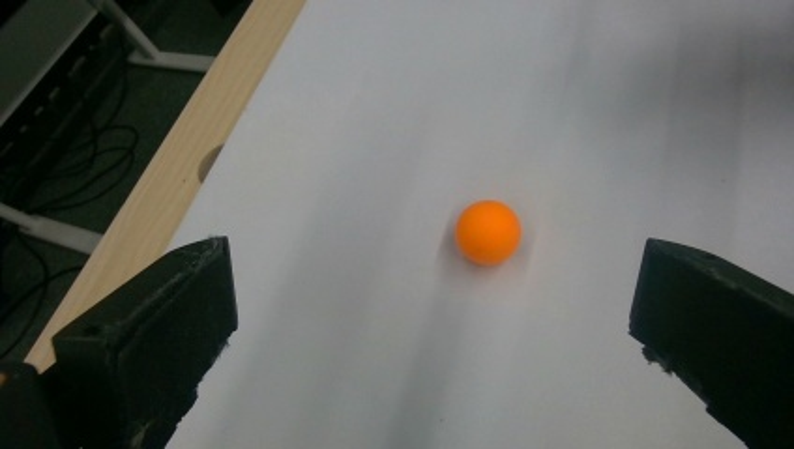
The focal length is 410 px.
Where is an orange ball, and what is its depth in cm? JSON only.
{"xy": [489, 225], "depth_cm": 23.9}
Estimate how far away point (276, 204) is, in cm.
32.5
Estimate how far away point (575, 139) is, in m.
0.295
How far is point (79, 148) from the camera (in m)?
1.472
